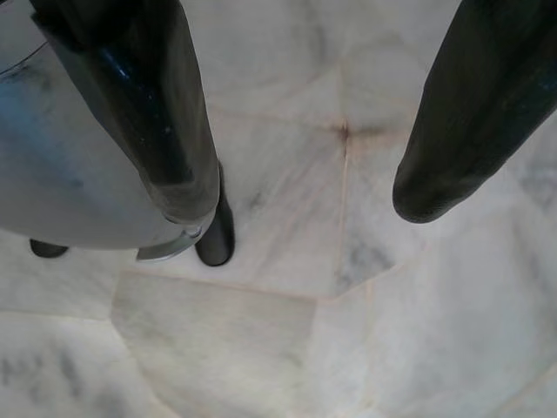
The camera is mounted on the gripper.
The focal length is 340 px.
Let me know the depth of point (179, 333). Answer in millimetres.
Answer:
561 millimetres
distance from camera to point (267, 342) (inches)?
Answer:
22.3 inches
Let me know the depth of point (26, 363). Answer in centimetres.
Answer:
54.2 centimetres
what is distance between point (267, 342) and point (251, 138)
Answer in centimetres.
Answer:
35.2 centimetres
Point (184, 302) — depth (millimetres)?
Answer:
569 millimetres
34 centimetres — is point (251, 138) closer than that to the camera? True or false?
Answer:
false
